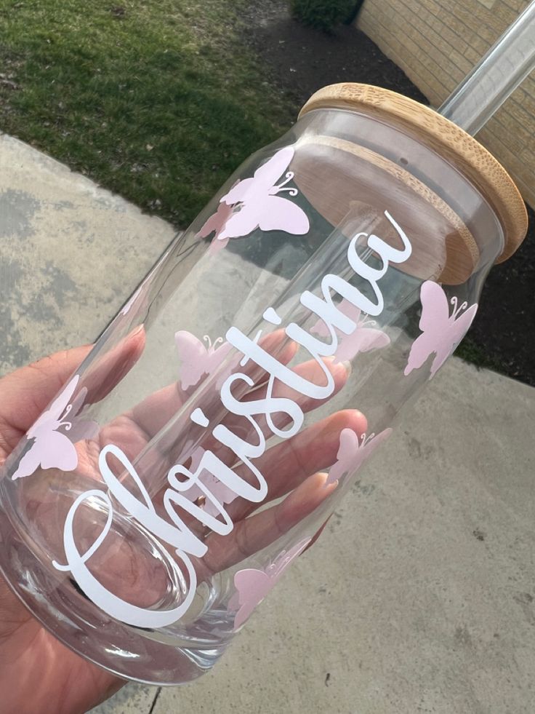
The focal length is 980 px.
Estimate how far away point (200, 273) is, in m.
0.345
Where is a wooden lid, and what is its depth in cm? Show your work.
Location: (441, 144)
Edge pixels: (343, 83), (526, 214)
Span in the image = √((526 − 343)² + (214 − 83)²) = 225 px
Actual span ≈ 6.8 cm
Distance from the camera = focal length × actual span ÷ span in the image = 980 × 6.8 ÷ 225 = 29.6 cm
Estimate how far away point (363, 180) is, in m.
0.314
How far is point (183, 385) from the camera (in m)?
0.324
